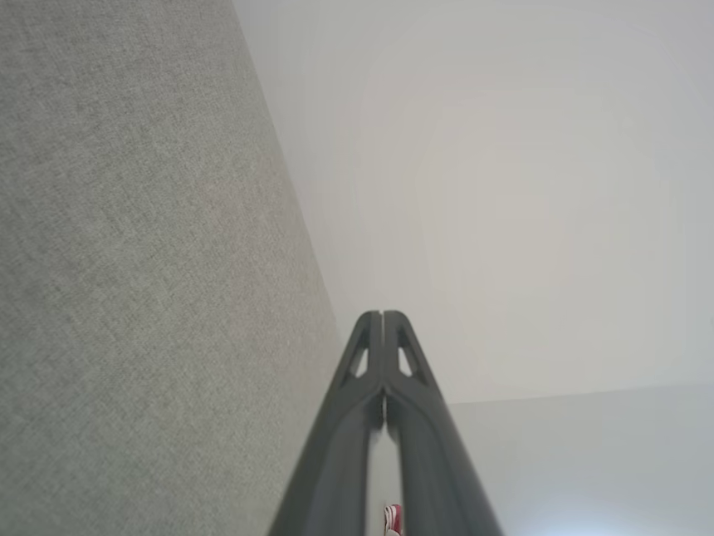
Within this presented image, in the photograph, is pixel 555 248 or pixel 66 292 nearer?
pixel 66 292

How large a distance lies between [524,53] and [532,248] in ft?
0.90

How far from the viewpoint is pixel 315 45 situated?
1.766 feet

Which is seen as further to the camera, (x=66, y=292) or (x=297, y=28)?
(x=297, y=28)

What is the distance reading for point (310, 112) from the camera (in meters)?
0.58

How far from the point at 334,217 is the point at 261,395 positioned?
41.6cm

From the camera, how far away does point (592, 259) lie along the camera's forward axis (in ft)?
1.92

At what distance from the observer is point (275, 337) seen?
0.31 metres

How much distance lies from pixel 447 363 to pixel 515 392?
138mm

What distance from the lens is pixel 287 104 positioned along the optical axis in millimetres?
584

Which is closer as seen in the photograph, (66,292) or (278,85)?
(66,292)

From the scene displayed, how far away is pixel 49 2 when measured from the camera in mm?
168

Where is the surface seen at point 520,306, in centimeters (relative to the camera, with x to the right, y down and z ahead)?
(26.9, 6.3, 65.5)

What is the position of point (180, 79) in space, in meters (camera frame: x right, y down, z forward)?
(-0.106, -0.114, 0.249)

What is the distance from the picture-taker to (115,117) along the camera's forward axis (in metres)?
0.20

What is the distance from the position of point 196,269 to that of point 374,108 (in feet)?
1.35

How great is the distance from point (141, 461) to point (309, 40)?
52.2cm

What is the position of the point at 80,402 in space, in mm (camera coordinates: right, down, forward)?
(-107, 52, 165)

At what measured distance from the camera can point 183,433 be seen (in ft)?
0.69

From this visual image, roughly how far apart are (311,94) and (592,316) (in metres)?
0.55

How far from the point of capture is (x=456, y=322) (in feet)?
2.30
